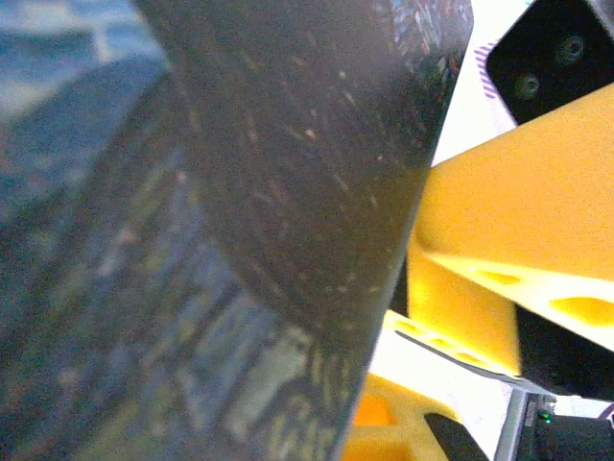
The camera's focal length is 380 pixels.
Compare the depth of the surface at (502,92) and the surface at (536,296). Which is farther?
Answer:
the surface at (502,92)
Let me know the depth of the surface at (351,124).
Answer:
5.4 cm
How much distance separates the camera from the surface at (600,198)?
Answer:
5.0 cm
